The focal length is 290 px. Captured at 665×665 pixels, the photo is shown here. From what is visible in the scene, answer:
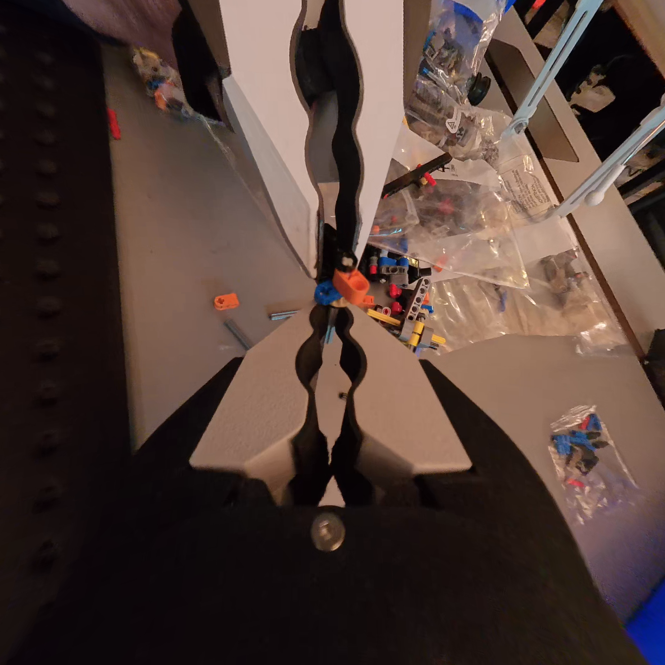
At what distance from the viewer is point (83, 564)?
4.8 cm

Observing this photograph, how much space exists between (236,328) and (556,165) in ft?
1.694

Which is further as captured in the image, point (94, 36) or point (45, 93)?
point (94, 36)

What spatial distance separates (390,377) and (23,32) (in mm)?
318

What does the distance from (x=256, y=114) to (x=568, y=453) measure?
336 millimetres

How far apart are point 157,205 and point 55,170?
0.172ft

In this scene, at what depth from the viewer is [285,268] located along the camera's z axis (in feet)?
0.730

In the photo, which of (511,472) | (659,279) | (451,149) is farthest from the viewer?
(659,279)

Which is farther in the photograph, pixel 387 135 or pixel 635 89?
pixel 635 89

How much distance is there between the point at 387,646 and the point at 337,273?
0.306ft

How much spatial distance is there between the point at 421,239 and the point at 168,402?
245mm

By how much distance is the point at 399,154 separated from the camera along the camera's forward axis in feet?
0.868

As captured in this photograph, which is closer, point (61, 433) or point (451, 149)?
point (61, 433)

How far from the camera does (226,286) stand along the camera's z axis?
20.2 cm

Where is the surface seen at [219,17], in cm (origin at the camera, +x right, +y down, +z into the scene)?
(-3.1, -8.8, 8.0)

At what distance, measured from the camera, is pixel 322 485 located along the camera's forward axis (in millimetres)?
184

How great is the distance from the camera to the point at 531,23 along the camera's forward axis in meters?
1.785

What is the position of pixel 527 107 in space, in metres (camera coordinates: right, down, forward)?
(0.240, -0.278, 0.356)

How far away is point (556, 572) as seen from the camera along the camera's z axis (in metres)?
0.049

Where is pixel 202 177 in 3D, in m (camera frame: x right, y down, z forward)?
(-0.100, -0.120, 0.222)

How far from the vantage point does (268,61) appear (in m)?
0.086

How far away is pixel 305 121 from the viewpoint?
3.66 inches

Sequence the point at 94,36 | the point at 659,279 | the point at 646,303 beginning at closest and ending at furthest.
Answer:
1. the point at 94,36
2. the point at 646,303
3. the point at 659,279
